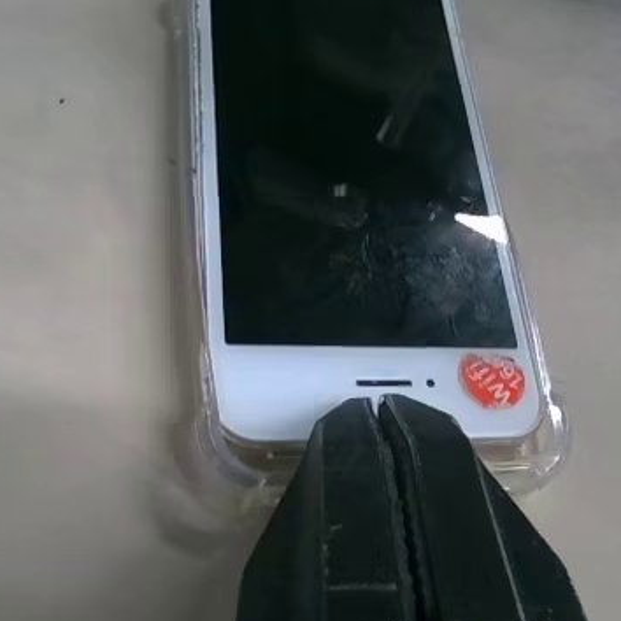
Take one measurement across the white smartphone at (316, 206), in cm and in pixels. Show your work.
Physical size ≈ 5.5 cm
Opposite edges: (202, 211), (497, 200)
Size in pixels = sqrt((497 - 202)^2 + (211 - 200)^2) = 295 px
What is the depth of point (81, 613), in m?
0.089
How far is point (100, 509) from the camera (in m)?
0.096
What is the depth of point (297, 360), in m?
0.108
